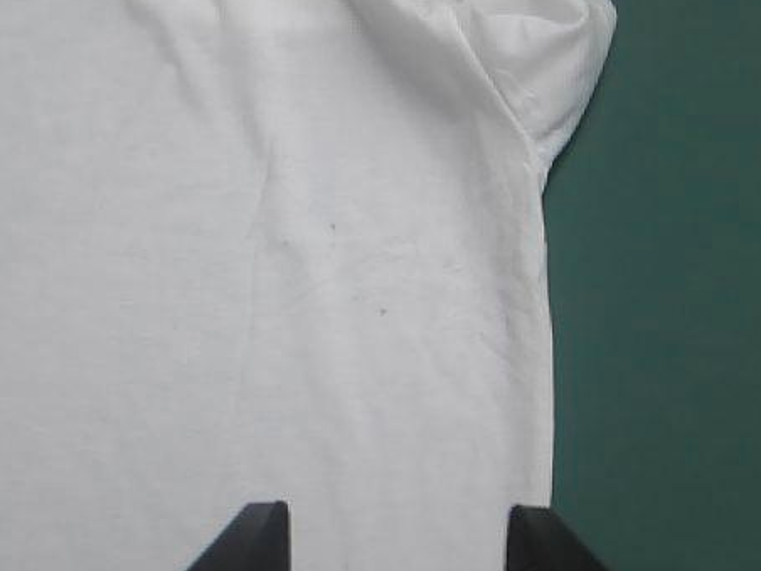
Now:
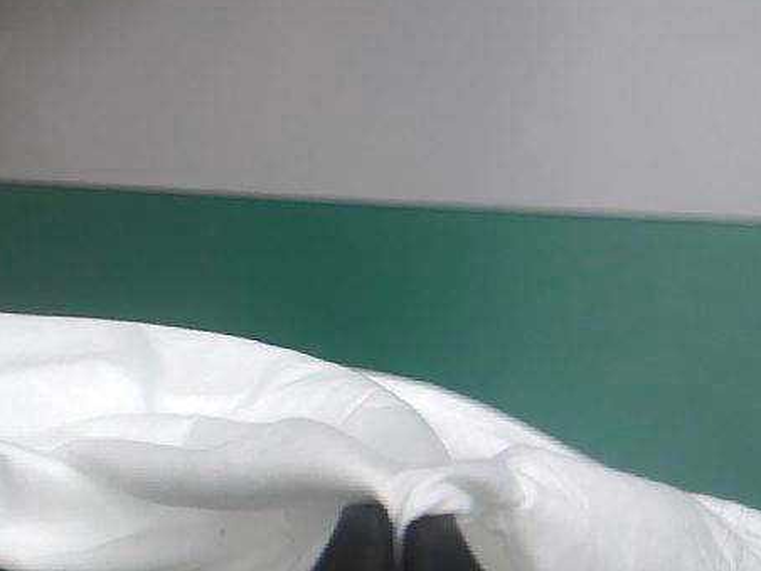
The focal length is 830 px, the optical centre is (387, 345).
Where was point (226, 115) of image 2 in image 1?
out of view
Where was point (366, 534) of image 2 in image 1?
on the gripper
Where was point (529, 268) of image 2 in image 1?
out of view
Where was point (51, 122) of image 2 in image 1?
out of view
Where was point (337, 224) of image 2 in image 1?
out of view
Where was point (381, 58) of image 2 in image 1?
out of view
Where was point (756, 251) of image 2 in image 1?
out of view
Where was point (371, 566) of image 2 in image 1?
on the gripper
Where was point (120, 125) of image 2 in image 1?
out of view
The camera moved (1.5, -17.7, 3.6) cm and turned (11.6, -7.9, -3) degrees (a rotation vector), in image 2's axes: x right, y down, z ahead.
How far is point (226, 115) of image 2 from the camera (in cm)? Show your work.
Same point in image 1: out of view, so can't triangulate
Estimated depth ~ 169.7 cm
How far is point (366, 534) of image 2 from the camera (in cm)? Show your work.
Same point in image 1: it moves with the camera, so can't triangulate
Estimated depth ~ 10.5 cm
